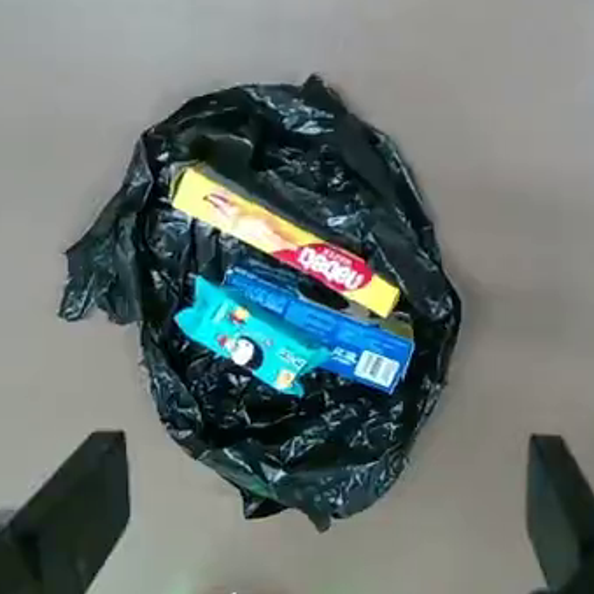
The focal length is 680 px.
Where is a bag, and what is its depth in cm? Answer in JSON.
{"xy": [323, 451], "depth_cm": 62.3}
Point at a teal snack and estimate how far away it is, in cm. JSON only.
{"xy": [246, 337], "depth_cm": 57.0}
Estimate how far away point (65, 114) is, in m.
0.62
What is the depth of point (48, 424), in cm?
68.5
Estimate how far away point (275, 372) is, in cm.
57.4
